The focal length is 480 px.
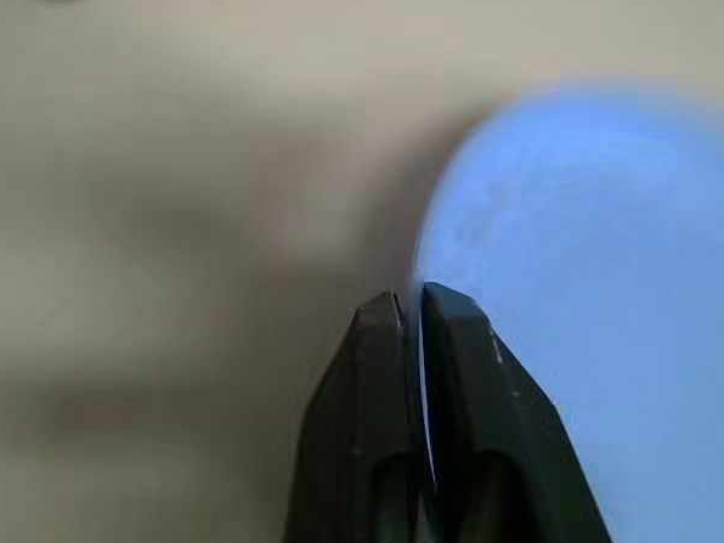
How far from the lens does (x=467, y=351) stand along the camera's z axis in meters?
0.07

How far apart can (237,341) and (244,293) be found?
0.01 metres

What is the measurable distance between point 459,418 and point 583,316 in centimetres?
8.2

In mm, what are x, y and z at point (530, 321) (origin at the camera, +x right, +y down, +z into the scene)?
(43, 13, 123)

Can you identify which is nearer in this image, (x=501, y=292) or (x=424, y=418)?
(x=424, y=418)

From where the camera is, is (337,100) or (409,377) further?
(337,100)

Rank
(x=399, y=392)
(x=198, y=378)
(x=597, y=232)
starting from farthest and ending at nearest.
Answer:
(x=597, y=232), (x=198, y=378), (x=399, y=392)

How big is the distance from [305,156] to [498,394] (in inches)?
3.55

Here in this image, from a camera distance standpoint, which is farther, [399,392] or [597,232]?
[597,232]

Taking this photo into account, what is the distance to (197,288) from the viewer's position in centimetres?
10.8

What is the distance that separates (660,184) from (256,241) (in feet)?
0.43

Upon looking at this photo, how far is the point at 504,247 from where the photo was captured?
0.13 metres

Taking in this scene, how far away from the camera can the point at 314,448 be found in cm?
6.1

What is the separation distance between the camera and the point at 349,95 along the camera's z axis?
147 mm

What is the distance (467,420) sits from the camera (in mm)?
62

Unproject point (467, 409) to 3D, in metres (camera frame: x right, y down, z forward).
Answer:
(0.014, 0.018, 0.063)

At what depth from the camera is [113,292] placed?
10.2cm

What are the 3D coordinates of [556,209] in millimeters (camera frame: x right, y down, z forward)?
(56, -18, 137)

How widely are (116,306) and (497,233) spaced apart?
93mm

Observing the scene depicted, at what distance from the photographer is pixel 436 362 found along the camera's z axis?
0.07 m

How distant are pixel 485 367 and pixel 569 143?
100mm

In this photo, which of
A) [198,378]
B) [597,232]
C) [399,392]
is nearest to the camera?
[399,392]

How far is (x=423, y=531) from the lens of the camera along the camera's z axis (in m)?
0.07
